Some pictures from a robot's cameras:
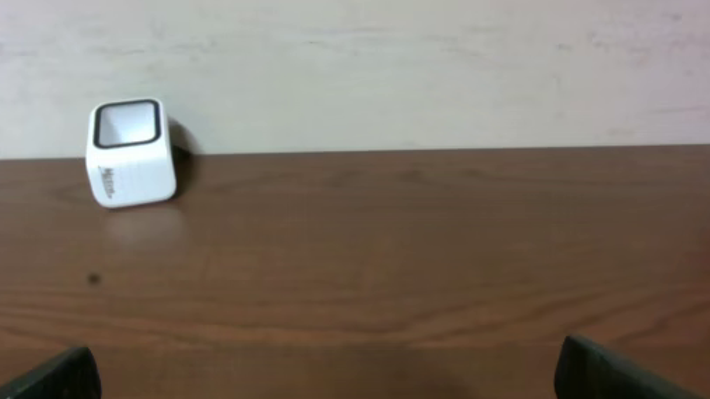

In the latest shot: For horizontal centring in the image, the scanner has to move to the right.
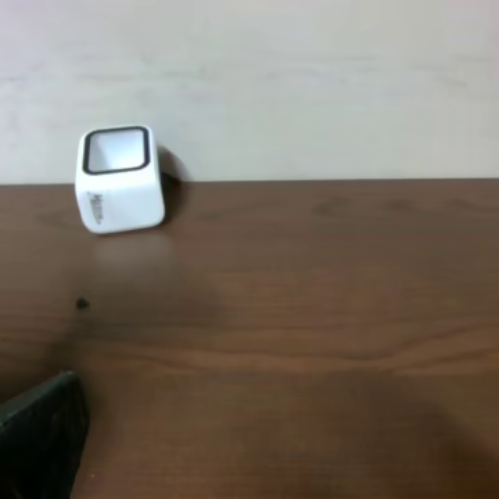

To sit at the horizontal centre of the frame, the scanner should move right.
